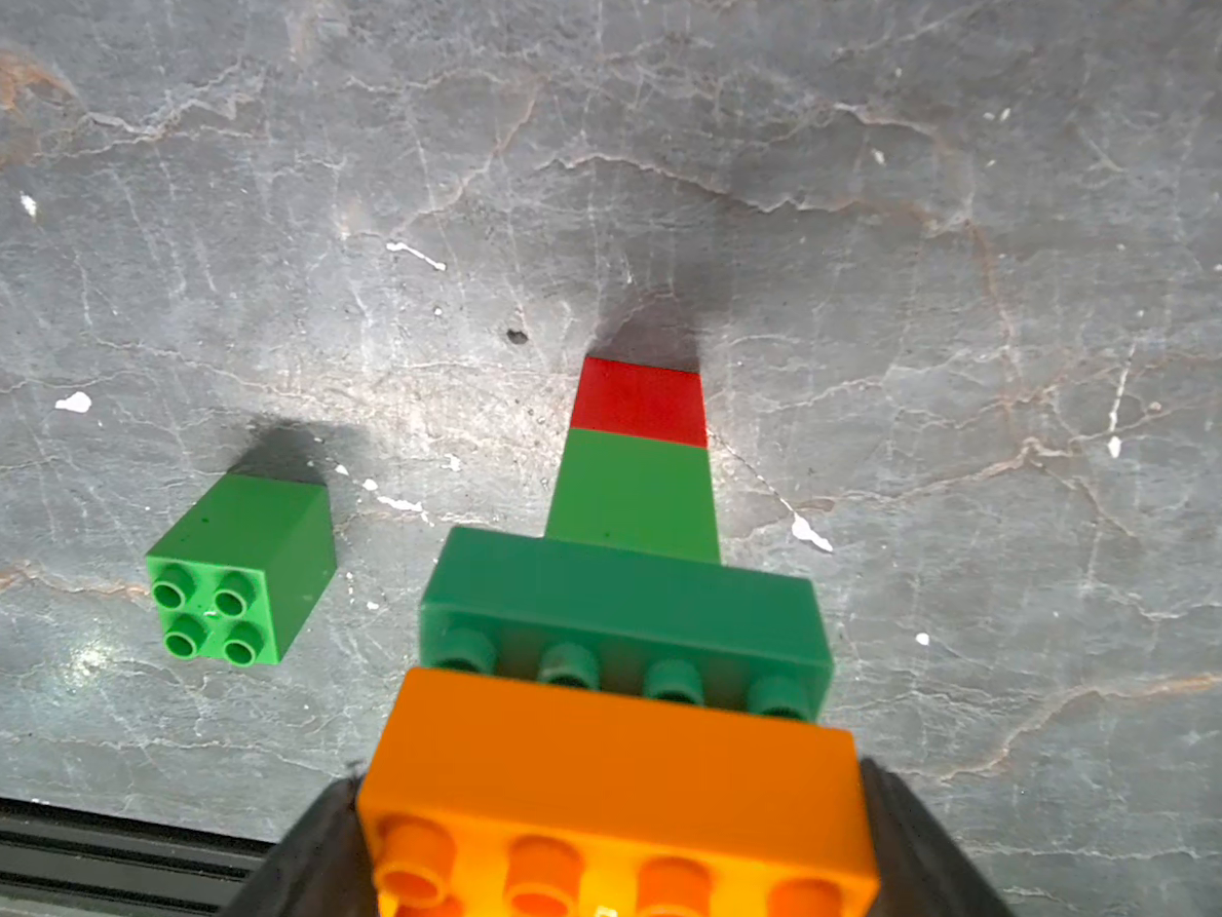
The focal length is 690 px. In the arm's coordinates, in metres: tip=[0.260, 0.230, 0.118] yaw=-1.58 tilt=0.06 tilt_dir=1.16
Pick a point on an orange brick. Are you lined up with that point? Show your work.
Orange brick: at (645, 838)
Going straight down, the gripper lands at: (619, 813)
Error right in the picture: about 0.003 m
Error up in the picture: about 0.010 m (as if seen from straight overhead; perspective puts the point's pixel below the landing spot)
Picture right, in the arm's axes = (cos(yaw), sin(yaw)) = (cos(-1.58), sin(-1.58)) = (-0.009, -1.000)
Picture up, in the arm's axes = (-sin(yaw), cos(yaw)) = (1.000, -0.009)
Move = error right * picture right + error up * picture up = 0.003 * (-0.009, -1.000) + 0.010 * (1.000, -0.009) = (0.010, -0.003) m
Goal = tip + move = (0.260, 0.230) + (0.010, -0.003) = (0.270, 0.227) m
Distance to move = sqrt(0.010^2 + (-0.003)^2) = 0.010 m
Lined up (within 0.02 m)? 0.010 < 0.02, so yes
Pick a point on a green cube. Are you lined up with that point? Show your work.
Green cube: at (240, 568)
Going straight down, the gripper lands at: (619, 813)
Error right in the picture: about -0.102 m
Error up in the picture: about -0.022 m (as if seen from straight overhead; perspective puts the point's pixel above the landing spot)
Picture right, in the arm's axes = (cos(yaw), sin(yaw)) = (cos(-1.58), sin(-1.58)) = (-0.009, -1.000)
Picture up, in the arm's axes = (-sin(yaw), cos(yaw)) = (1.000, -0.009)
Move = error right * picture right + error up * picture up = -0.102 * (-0.009, -1.000) + (-0.022) * (1.000, -0.009) = (-0.021, 0.102) m
Goal = tip + move = (0.260, 0.230) + (-0.021, 0.102) = (0.239, 0.332) m
Distance to move = sqrt((-0.021)^2 + 0.102^2) = 0.104 m
Lined up (within 0.02 m)? 0.104 >= 0.02, so no
